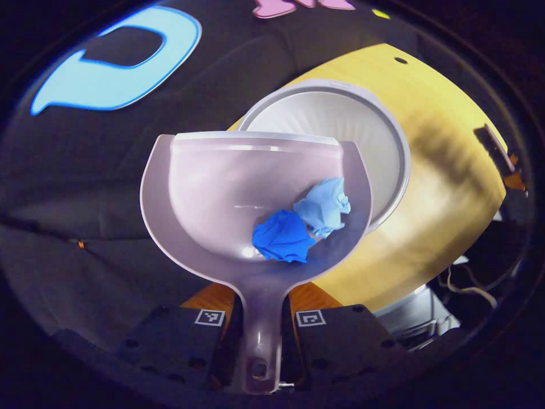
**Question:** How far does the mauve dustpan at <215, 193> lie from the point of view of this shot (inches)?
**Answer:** 6.1 inches.

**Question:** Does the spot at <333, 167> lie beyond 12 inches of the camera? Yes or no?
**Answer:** No.

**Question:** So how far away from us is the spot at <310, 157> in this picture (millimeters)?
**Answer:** 163 millimeters.

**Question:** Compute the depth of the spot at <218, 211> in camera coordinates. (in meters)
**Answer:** 0.152 meters.

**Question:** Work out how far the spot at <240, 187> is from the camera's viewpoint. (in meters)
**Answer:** 0.157 meters.

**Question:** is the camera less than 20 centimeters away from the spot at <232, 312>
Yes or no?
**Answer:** Yes.

